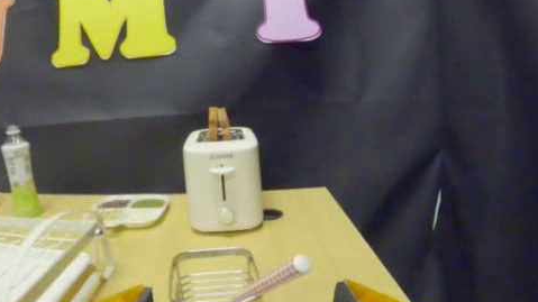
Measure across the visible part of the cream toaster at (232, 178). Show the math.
Actual size ≈ 11.6 cm
Edge pixels: (185, 182), (260, 176)
Apparent size = sqrt((260 - 185)^2 + (182 - 176)^2) = 75 px
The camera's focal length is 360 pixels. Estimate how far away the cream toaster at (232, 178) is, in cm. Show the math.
Depth = focal length * actual size / apparent size = 360 * 11.6 / 75 = 55.7 cm
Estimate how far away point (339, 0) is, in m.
0.800
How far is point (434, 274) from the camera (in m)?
0.909
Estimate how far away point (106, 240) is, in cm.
44.6
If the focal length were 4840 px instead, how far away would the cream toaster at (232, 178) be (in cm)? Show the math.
Depth = focal length * actual size / apparent size = 4840 * 11.6 / 75 = 748.6 cm
